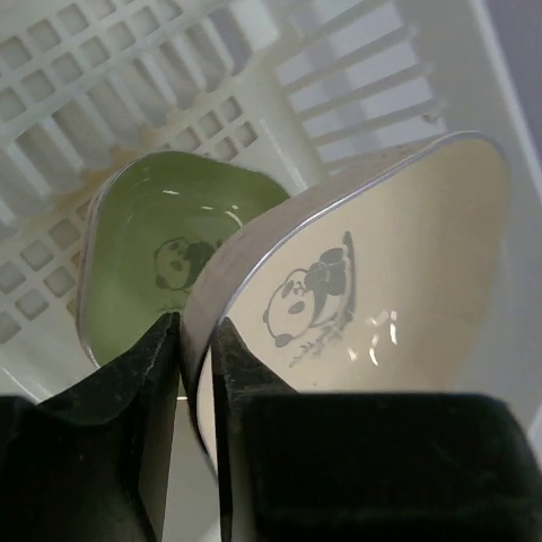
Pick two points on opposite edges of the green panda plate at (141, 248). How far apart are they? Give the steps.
Actual span ≈ 13.4 cm
Edges: (75, 316), (224, 163)
Span in the image = √((224 - 75)² + (316 - 163)²) = 214 px
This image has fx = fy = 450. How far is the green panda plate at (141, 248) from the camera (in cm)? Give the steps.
Distance from the camera = focal length · actual span / span in the image = 450 · 13.4 / 214 = 28.2 cm
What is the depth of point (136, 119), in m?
0.295
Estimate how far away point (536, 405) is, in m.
0.265
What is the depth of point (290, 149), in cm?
35.0
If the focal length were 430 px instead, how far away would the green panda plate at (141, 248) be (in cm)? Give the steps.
Distance from the camera = focal length · actual span / span in the image = 430 · 13.4 / 214 = 26.9 cm
